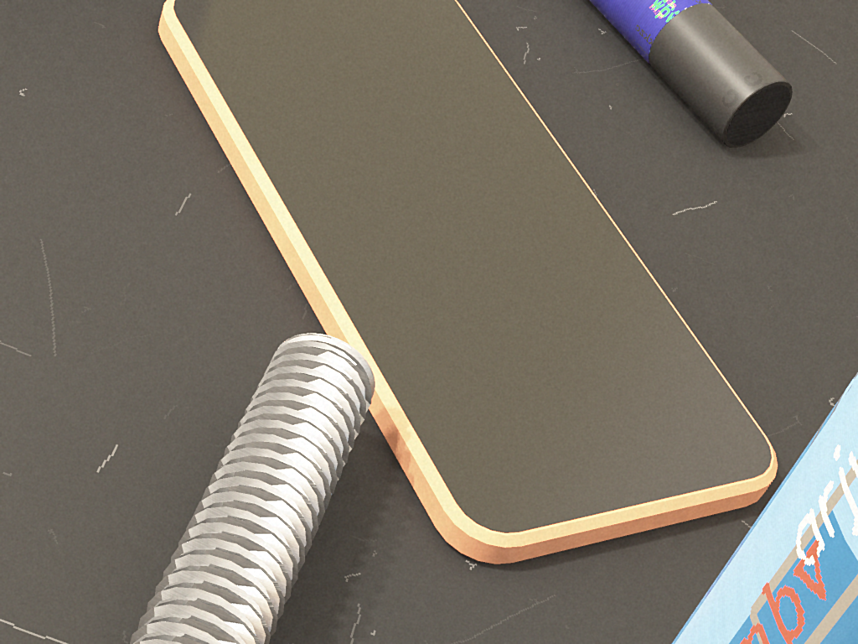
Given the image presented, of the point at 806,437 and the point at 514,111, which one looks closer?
the point at 806,437

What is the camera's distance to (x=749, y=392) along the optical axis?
38.9 cm

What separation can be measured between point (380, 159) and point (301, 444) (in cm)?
10.1

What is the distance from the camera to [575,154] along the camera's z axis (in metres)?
0.429

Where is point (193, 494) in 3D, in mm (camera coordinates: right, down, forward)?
(-41, 30, 325)

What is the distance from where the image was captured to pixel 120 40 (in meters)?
0.407

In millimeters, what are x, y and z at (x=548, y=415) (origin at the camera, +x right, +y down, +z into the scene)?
(23, 18, 354)

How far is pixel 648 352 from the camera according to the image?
0.376 metres

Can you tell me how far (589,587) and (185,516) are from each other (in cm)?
7.5

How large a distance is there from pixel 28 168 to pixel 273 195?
1.94 inches

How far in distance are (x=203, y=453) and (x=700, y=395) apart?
10.3 centimetres

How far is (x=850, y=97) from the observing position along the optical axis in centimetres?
48.3

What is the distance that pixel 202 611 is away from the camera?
0.278 meters

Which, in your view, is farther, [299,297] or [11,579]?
[299,297]

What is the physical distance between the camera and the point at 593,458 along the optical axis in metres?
0.350

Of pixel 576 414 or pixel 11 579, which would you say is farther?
pixel 576 414

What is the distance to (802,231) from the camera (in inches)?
17.14

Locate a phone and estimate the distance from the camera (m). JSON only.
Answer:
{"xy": [467, 274], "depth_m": 0.375}
